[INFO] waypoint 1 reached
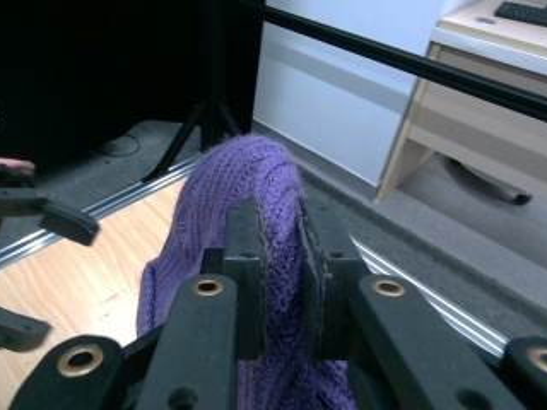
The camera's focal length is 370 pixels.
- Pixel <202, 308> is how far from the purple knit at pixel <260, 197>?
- Just about 0.05 m.
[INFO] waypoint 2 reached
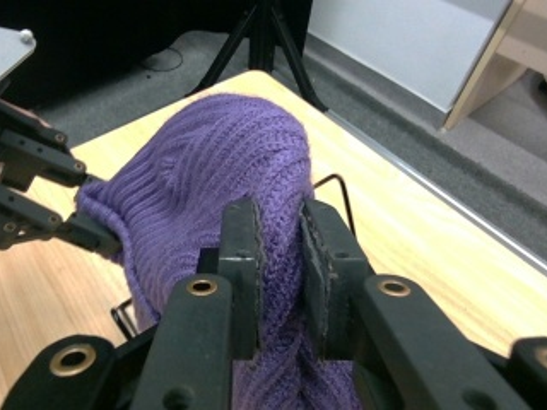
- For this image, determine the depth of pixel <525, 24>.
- 1.11 m, roughly.
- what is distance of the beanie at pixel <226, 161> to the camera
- It's about 0.13 m away.
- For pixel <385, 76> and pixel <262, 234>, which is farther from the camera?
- That would be pixel <385, 76>.
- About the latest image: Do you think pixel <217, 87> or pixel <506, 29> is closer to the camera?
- Going with pixel <217, 87>.
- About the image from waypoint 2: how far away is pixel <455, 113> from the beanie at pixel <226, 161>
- That's roughly 1.46 m.
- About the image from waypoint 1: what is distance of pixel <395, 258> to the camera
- The depth is 1.39 m.
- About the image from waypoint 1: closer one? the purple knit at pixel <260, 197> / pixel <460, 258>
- That's the purple knit at pixel <260, 197>.
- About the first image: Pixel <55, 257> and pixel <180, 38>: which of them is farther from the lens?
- My answer is pixel <180, 38>.
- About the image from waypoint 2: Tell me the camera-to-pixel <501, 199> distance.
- 1.26 m, roughly.
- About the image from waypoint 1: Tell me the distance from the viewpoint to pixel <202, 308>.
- Roughly 0.06 m.
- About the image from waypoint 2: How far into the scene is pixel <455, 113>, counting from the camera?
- The camera is 1.39 m from pixel <455, 113>.
